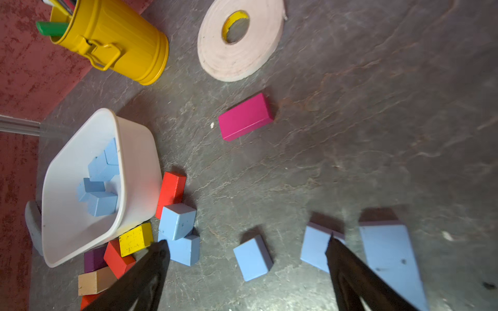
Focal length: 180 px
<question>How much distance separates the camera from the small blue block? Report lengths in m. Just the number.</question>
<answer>0.171</answer>
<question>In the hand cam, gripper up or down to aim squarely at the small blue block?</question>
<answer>down</answer>
